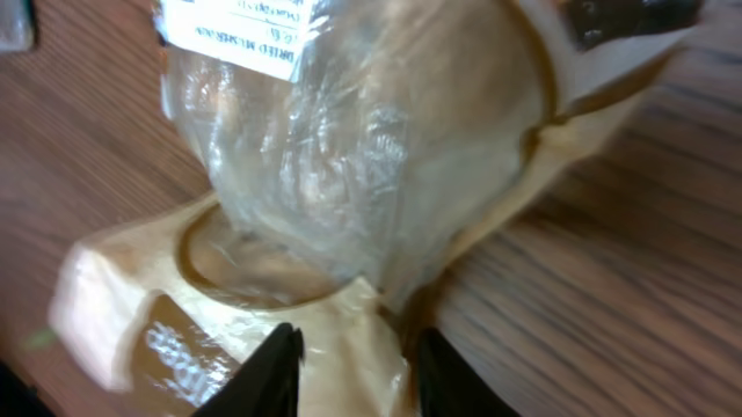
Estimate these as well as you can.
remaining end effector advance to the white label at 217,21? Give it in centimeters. Roughly 3.4 cm ahead of the tips.
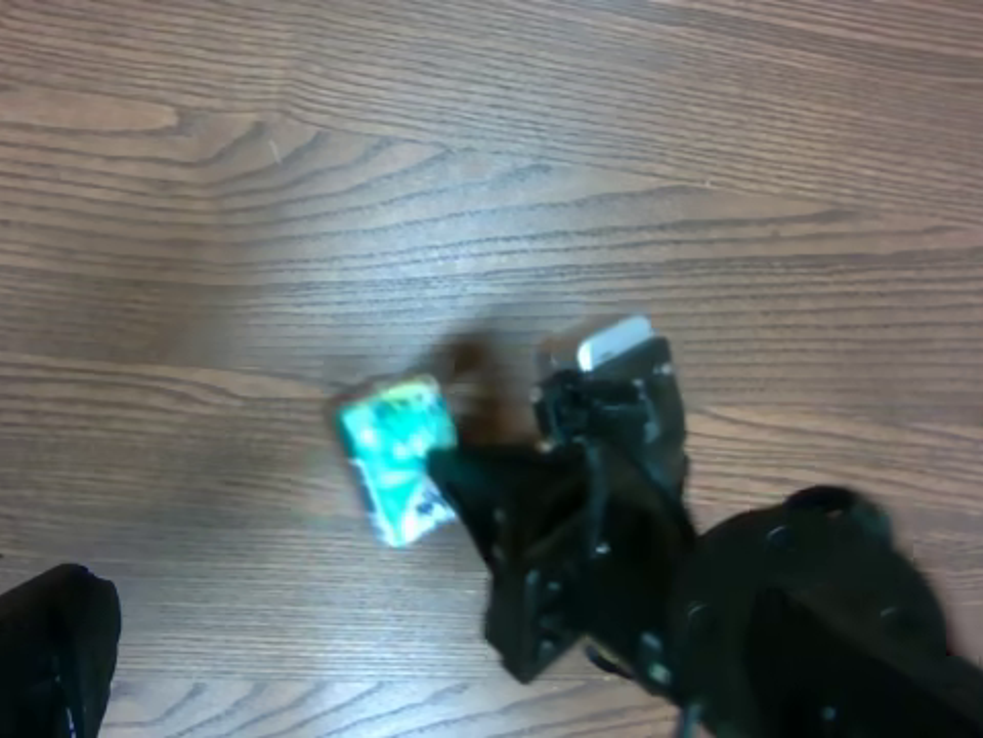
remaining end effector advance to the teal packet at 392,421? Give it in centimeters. Roughly 20.1 cm ahead of the tips.
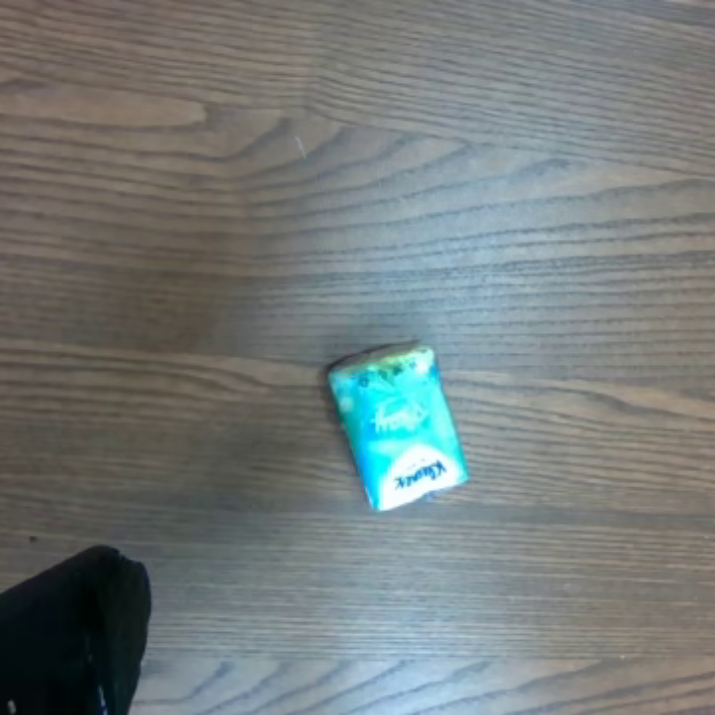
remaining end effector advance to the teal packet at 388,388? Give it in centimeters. Roughly 20.2 cm ahead of the tips.
